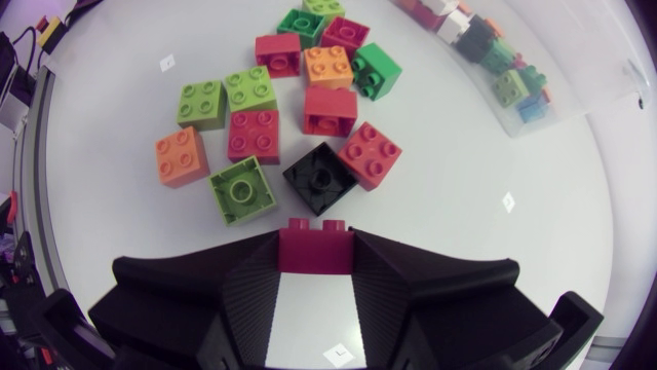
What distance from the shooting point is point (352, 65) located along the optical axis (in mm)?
157

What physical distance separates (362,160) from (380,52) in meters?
0.082

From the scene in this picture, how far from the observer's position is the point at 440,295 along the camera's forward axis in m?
0.035

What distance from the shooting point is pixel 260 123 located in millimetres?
138

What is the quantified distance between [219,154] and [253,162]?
3.7 centimetres

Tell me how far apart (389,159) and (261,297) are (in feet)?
0.358

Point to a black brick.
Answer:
(320, 178)

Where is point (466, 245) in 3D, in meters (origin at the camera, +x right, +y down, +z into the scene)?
(0.116, 0.057, 0.152)

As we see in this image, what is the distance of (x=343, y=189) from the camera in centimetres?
13.3

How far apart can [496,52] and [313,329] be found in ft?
0.875

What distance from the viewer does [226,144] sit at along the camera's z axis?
0.156 meters

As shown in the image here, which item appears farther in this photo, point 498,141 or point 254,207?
point 498,141

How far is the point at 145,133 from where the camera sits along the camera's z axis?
15.2 centimetres

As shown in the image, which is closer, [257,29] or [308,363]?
[308,363]

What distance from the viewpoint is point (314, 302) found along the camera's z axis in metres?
0.135

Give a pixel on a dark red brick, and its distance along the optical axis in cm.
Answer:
[316, 245], 9.3 cm

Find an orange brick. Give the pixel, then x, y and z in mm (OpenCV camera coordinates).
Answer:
(182, 157), at (-87, -10, 131)

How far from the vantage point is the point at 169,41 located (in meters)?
0.177

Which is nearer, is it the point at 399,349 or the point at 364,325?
the point at 399,349

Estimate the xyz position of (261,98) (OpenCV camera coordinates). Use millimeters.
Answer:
(-38, -49, 145)

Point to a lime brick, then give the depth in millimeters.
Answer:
(243, 190), 137 millimeters
